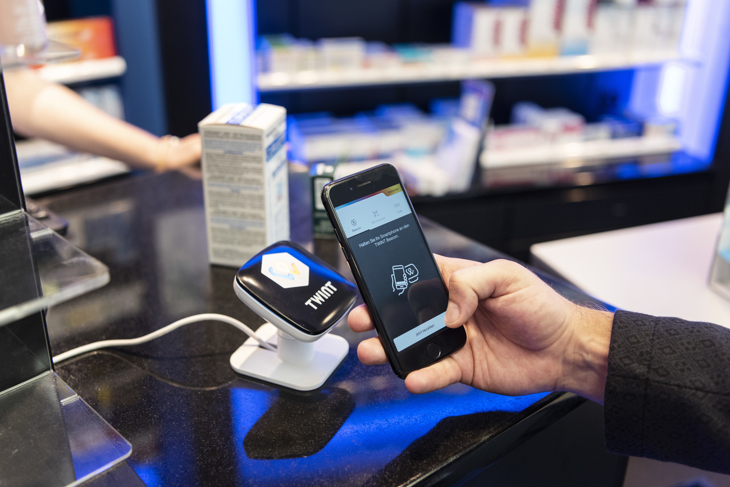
**Question:** What is the distance between the camera and the black smartphone?
[A] 35.1 centimetres
[B] 57.9 centimetres
[C] 21.3 centimetres
**Answer:** [B] 57.9 centimetres

**Question:** The cardboard medicine box near (245, 180) and the surface at (247, 370): which is further from the camera?
[A] the cardboard medicine box near (245, 180)
[B] the surface at (247, 370)
**Answer:** [A] the cardboard medicine box near (245, 180)

**Question:** Which one's nearer, the white beacon stand or the surface at (133, 278)?
[A] the white beacon stand
[B] the surface at (133, 278)
**Answer:** [A] the white beacon stand

